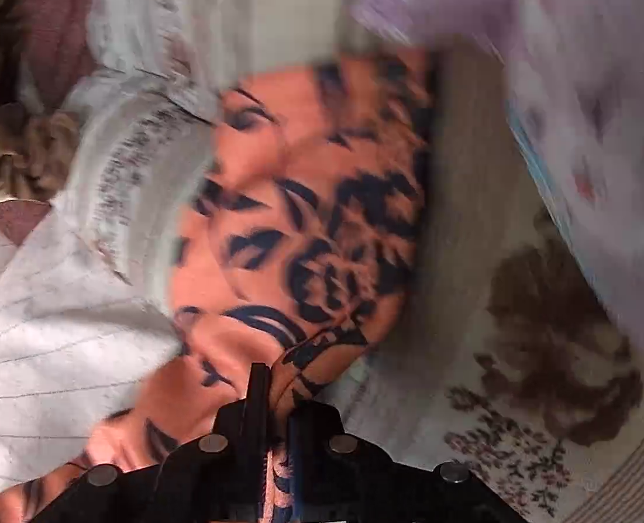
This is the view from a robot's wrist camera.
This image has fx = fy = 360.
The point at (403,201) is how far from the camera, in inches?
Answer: ~4.4 in
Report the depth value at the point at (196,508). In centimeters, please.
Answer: ~5.2 cm
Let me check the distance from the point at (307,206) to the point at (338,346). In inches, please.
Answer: ~1.8 in
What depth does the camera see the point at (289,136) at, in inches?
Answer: ~4.5 in
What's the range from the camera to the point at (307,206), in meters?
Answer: ~0.108 m
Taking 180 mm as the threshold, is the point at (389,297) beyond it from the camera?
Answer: Nope
